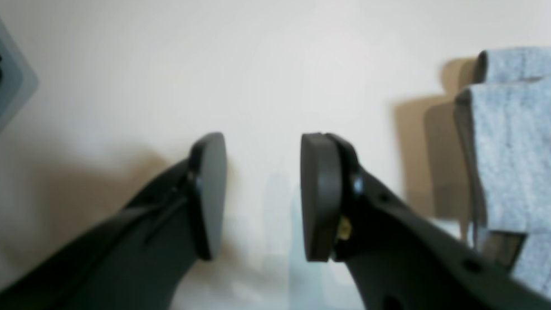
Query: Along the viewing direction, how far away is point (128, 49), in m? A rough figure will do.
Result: 0.23 m
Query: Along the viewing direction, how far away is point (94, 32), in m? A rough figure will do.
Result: 0.24 m
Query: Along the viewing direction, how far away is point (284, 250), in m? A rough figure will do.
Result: 0.19 m
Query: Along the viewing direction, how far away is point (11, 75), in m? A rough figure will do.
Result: 0.27 m
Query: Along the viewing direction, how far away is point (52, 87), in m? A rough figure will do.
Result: 0.25 m
